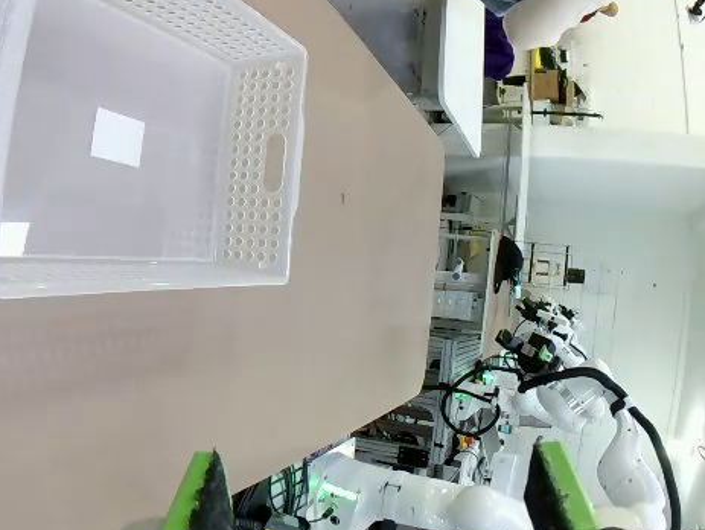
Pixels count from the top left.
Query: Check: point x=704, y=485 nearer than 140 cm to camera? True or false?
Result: False
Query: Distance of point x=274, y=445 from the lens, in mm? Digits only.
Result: 609
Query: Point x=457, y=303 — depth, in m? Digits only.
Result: 3.326
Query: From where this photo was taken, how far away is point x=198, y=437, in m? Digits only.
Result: 0.478
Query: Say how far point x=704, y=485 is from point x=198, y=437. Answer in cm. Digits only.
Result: 398.0
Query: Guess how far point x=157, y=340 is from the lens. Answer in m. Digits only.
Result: 0.425
